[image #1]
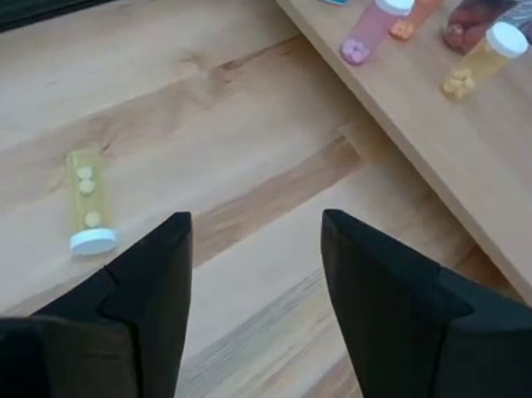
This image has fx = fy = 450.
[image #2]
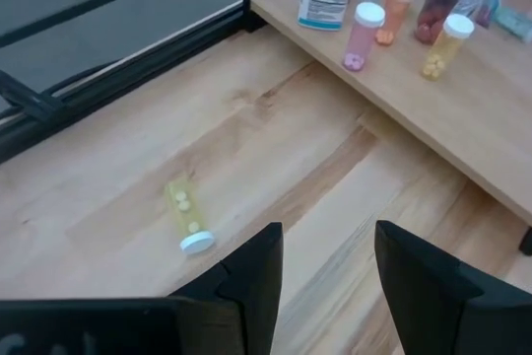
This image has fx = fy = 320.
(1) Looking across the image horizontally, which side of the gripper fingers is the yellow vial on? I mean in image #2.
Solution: Right.
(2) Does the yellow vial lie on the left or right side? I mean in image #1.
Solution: Left.
